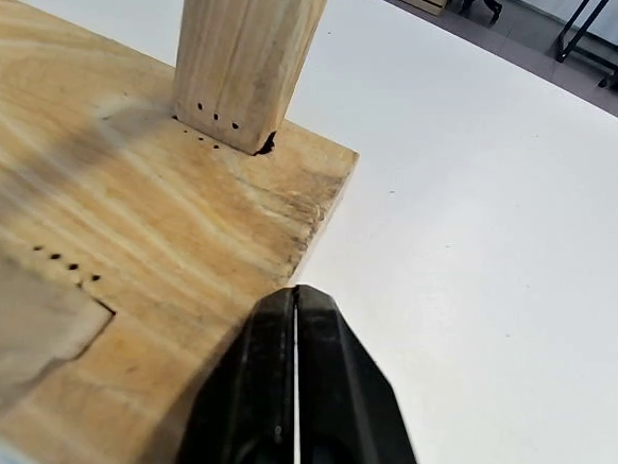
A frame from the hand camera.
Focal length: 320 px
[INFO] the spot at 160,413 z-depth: 0.07 m
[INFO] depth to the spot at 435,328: 0.13 m
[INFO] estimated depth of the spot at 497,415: 0.11 m
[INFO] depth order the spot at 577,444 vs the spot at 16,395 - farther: the spot at 577,444
